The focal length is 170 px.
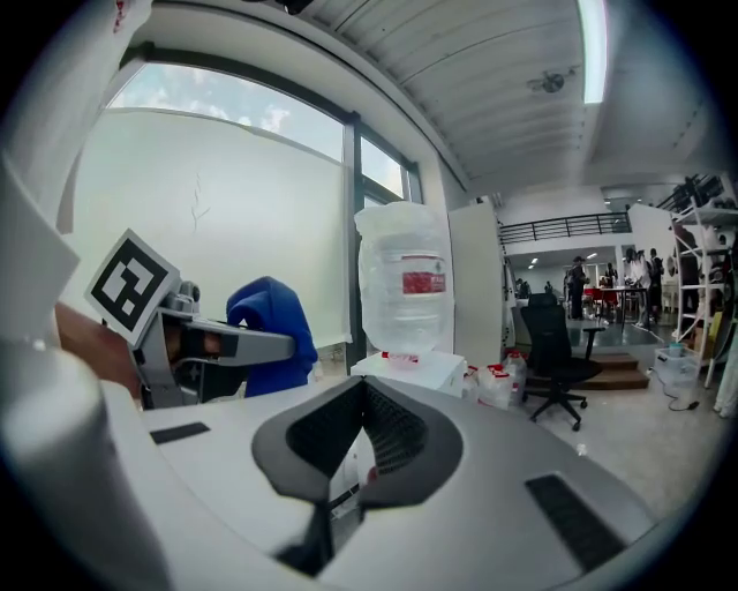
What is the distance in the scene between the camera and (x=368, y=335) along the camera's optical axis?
1.566ft

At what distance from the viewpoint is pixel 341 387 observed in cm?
9.1

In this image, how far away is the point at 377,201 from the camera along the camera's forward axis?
1.29m

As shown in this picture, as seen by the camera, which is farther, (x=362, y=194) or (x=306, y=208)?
(x=362, y=194)

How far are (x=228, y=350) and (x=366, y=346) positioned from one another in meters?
0.97

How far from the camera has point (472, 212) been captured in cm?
134.2

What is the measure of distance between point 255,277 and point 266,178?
0.53 m

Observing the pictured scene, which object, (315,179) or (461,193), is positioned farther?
(461,193)

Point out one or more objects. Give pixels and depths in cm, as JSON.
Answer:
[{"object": "dispenser", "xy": [409, 371], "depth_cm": 46.5}]

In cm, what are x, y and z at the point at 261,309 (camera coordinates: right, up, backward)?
(-10.9, -1.7, -16.3)

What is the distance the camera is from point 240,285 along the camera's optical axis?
2.244ft

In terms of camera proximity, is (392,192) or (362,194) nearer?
(362,194)

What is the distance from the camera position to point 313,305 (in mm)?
943

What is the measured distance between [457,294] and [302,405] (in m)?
1.62

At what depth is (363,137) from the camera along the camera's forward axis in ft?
4.06

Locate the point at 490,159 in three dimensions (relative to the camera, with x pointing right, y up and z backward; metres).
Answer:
(1.670, 1.812, -1.736)

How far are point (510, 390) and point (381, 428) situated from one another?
1.49 metres

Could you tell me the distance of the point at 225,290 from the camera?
638 millimetres
